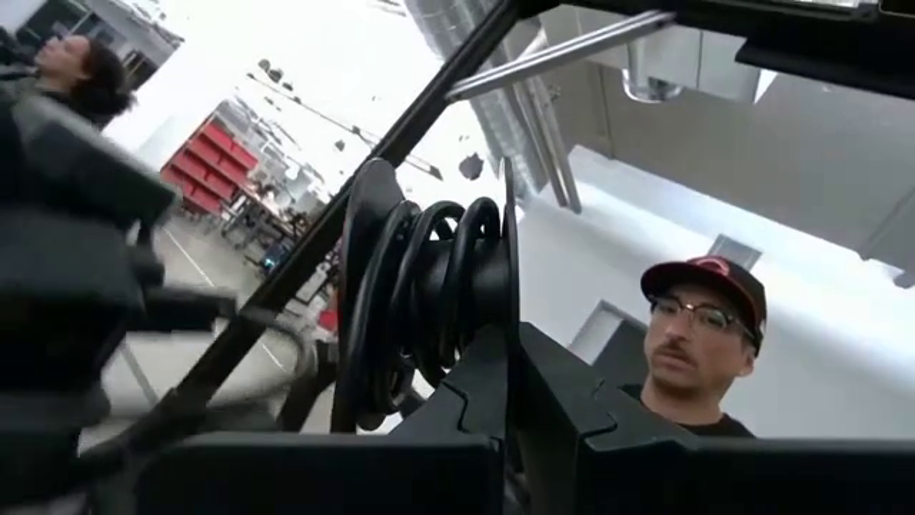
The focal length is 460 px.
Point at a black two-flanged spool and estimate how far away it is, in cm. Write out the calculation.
Location: (426, 288)
Opposite edges: (341, 291), (518, 301)
Size in pixels = sqrt((518 - 341)^2 + (301 - 291)^2) = 177 px
True size: about 4.3 cm
Distance = focal length * true size / size in pixels = 460 * 4.3 / 177 = 11.2 cm
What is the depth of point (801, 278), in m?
3.104
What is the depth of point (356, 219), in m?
0.118
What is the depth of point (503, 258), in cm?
11.5
